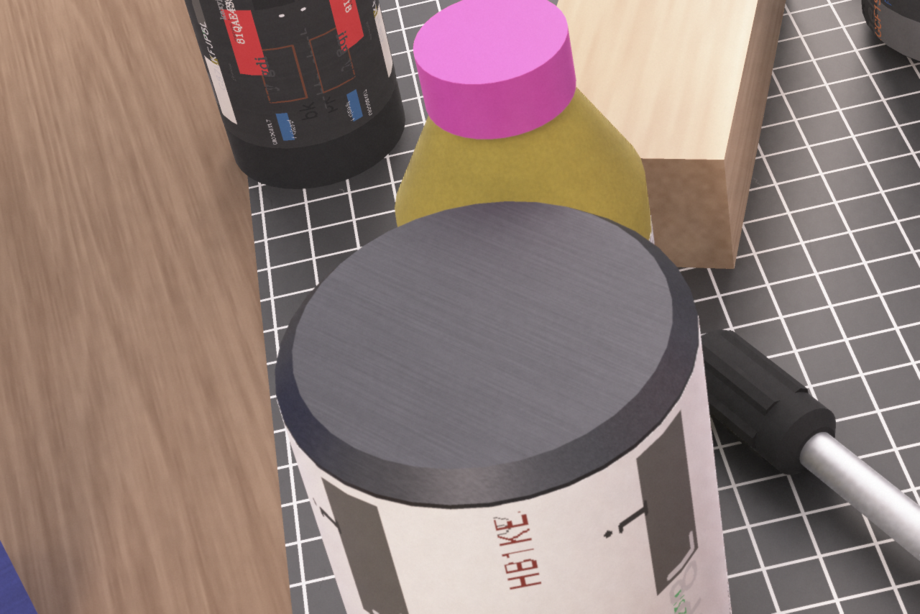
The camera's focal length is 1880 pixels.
Question: Report the depth value at the screwdriver seen at (x=797, y=433).
Answer: Close to 41.8 cm.

Question: Estimate the distance from the camera to pixel (x=829, y=179).
Answer: It's roughly 50.4 cm from the lens.

Question: Distance, pixel (x=614, y=505) to pixel (x=515, y=328)?
Answer: Roughly 3.5 cm in a straight line.

Question: How distant is the screwdriver seen at (x=797, y=433) from pixel (x=359, y=127)?
Answer: They're about 17.3 cm apart.

Question: Pixel (x=614, y=505): less than 19 cm from camera?
Answer: No

Question: Can you tell how far pixel (x=515, y=328) is from the camera?
Answer: That's 32.0 cm.

